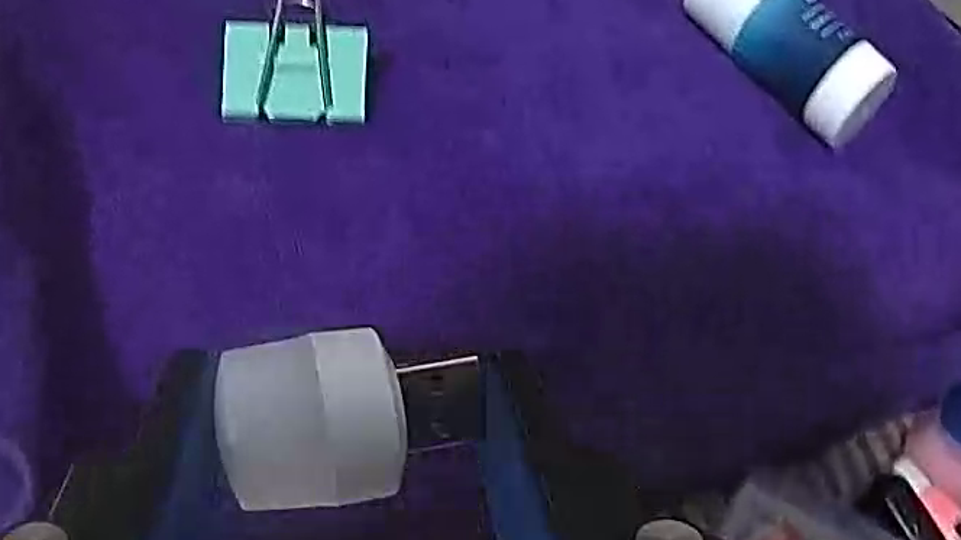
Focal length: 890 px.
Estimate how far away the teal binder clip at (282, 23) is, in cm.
25.6
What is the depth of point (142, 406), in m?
0.196
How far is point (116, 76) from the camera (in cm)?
25.7
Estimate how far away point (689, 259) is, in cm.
23.7
